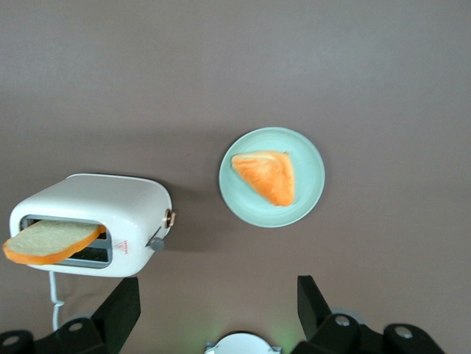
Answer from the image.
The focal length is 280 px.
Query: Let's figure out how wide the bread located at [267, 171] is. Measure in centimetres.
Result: That'd be about 9.7 cm.
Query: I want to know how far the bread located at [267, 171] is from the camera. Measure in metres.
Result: Estimated at 0.520 m.
